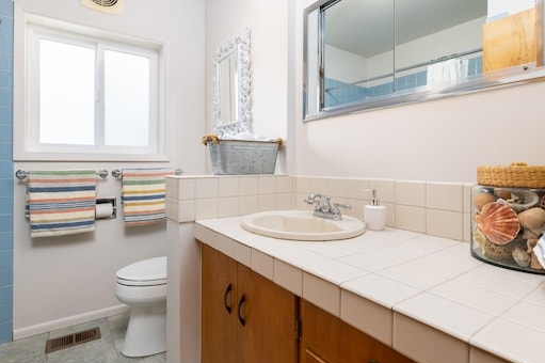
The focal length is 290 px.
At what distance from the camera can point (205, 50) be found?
2.36 meters

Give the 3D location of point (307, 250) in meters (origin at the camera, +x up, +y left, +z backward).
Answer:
(-0.19, -0.10, -0.82)

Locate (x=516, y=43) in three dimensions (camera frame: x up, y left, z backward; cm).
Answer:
(40, -70, -87)

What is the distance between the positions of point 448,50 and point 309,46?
685 millimetres

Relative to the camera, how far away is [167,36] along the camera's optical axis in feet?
7.21

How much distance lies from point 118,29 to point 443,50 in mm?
2069

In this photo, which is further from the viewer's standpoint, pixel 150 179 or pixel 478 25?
pixel 150 179

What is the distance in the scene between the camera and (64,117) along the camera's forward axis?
77.1 inches

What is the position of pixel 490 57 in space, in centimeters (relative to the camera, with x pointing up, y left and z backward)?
(38, -67, -92)

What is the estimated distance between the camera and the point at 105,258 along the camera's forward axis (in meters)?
1.96

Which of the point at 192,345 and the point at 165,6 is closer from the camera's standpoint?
the point at 192,345

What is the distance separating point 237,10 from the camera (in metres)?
1.93

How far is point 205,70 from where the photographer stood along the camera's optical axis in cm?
237

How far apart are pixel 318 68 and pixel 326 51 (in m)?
0.09

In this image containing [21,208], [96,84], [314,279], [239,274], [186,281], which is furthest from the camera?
[96,84]

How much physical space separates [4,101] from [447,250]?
235 centimetres

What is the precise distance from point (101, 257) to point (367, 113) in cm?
194

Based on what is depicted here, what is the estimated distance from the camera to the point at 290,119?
155 cm

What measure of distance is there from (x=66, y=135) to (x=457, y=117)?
2328mm

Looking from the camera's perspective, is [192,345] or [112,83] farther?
[112,83]

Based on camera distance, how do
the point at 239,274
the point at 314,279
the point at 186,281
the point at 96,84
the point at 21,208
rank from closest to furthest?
the point at 314,279, the point at 239,274, the point at 186,281, the point at 21,208, the point at 96,84

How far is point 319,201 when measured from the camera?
1252mm

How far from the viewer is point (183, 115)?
7.52 feet
